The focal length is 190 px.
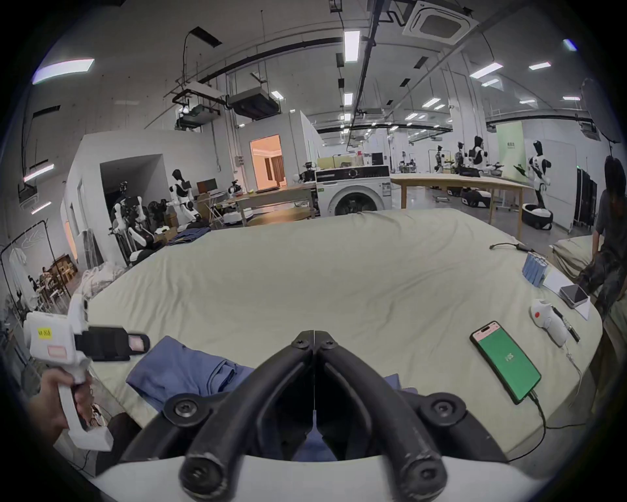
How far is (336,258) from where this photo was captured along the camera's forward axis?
0.565 meters

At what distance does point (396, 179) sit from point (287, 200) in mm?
934

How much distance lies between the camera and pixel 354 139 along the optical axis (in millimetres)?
6587

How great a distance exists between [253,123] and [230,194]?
12.045ft

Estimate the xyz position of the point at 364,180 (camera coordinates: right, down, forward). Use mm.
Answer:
(385, -530, 1303)

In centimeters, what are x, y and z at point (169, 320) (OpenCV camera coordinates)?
(-37.6, 17.9, 36.7)

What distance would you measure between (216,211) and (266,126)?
11.702ft

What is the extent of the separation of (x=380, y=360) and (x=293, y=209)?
205.0cm

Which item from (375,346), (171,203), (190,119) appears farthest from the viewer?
(190,119)

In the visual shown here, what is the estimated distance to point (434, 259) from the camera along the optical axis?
0.466 m

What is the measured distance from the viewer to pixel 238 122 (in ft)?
17.135

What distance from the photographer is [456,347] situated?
0.217 meters

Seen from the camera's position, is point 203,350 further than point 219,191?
No

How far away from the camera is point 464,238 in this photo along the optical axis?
55.3cm

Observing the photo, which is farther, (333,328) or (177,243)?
(177,243)

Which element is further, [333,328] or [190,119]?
[190,119]

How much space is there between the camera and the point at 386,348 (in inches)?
10.15

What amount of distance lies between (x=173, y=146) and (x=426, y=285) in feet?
20.085

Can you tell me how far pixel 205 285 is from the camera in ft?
1.690

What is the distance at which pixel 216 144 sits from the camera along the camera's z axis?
4982 mm

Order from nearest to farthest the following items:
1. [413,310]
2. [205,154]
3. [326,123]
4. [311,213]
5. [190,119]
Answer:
[413,310] → [311,213] → [190,119] → [205,154] → [326,123]

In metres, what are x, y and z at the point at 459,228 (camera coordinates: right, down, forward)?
(0.626, -0.097, 0.635)

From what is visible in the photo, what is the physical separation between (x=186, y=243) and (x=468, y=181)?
214.9 cm
